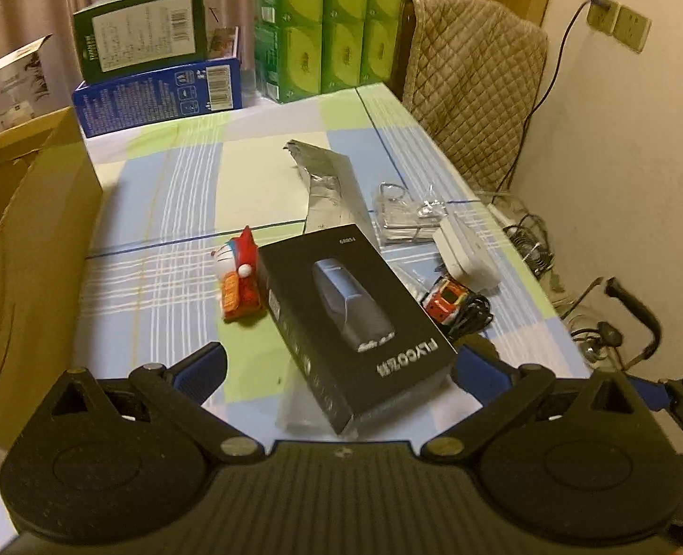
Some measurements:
In this image, the depth of the checked tablecloth at [164, 253] is roughly 32.4 centimetres.
As far as I can tell, the red-and-white cartoon toy at [238, 278] is 26.4 centimetres from the camera.
The distance from the camera to the black shaver box at [353, 333] is 20.1 centimetres.
The camera is separated from the silver foil bag at [328, 183] by 31.8 centimetres.
